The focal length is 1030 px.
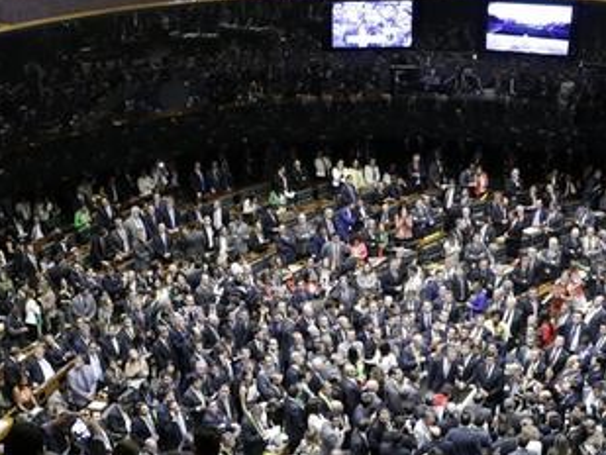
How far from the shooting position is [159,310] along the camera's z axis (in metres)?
15.7

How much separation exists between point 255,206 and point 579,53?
722cm

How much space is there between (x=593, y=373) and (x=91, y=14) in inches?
456

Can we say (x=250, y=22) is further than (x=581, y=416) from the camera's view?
Yes

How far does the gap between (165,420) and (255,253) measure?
7206 millimetres

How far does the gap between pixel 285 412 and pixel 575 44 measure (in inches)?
462

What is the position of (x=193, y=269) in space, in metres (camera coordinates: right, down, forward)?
(-1.86, 0.72, 17.39)

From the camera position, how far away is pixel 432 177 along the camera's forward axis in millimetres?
21916

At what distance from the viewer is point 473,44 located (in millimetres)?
22151

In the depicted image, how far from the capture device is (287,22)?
22.0m

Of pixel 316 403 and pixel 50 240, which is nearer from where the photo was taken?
pixel 316 403

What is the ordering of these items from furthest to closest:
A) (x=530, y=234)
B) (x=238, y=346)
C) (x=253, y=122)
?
(x=253, y=122) → (x=530, y=234) → (x=238, y=346)

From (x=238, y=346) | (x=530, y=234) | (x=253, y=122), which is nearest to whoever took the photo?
(x=238, y=346)

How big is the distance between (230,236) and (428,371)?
6.15m

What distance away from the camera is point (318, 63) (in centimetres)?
2260

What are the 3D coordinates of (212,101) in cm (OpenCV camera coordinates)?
(-192, -267, 2212)

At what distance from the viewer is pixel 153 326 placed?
15.5 metres

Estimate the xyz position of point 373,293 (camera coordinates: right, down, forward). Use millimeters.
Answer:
(1154, 1082, 16816)

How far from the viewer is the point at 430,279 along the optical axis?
56.1 feet

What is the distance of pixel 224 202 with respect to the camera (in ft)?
71.3

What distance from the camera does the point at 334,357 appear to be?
14424 mm

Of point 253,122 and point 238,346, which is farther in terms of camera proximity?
point 253,122

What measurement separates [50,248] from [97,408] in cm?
622
